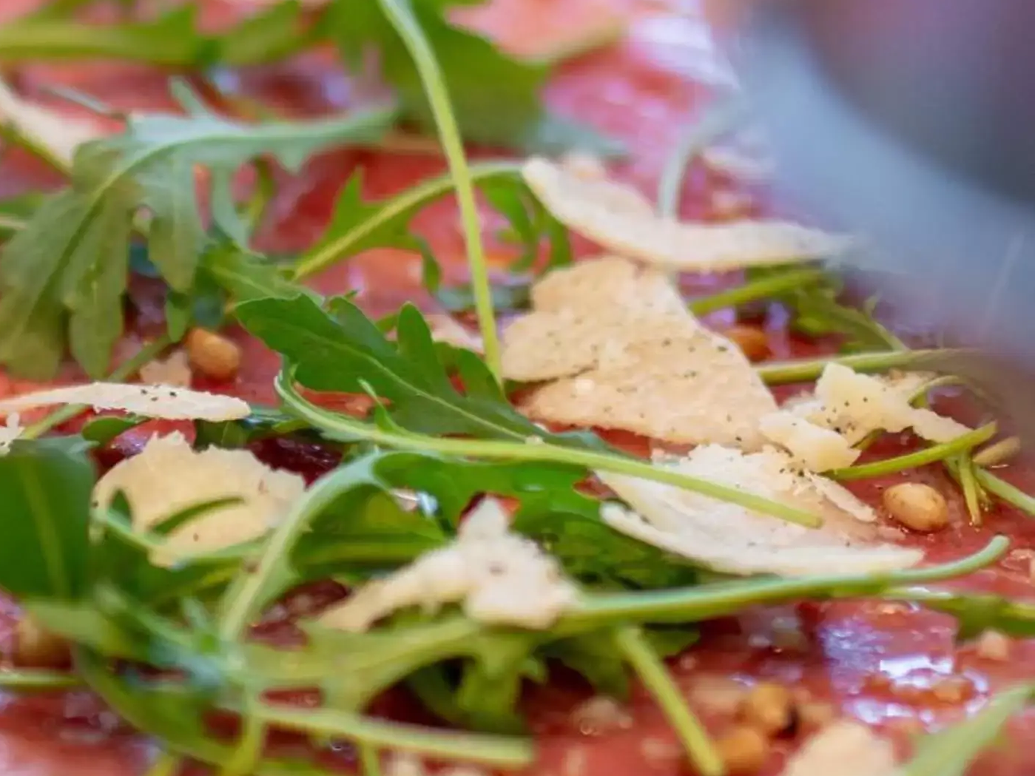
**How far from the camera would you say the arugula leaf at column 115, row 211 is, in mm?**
419 mm

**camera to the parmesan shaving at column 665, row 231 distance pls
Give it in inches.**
16.9 in

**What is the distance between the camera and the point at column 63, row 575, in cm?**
36.5 cm

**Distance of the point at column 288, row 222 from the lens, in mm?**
445 mm

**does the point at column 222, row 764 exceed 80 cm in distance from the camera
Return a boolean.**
False

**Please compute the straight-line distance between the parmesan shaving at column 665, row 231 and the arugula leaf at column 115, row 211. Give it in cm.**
6.0 cm

